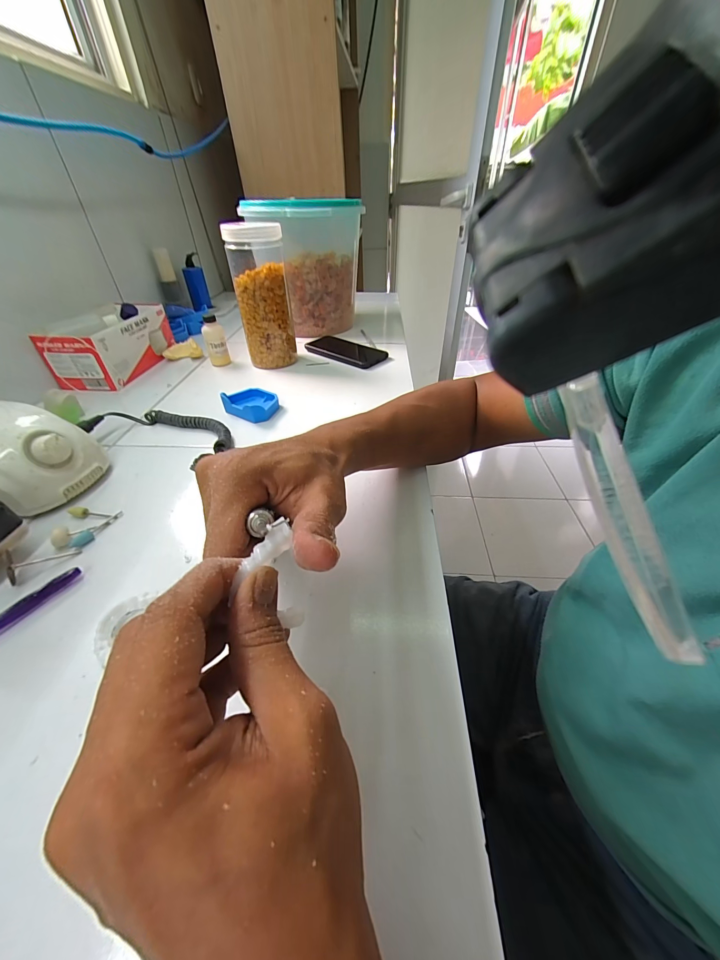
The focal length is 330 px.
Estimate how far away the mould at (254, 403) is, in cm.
49.0
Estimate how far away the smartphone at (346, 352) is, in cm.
66.8
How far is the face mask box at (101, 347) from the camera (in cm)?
60.1
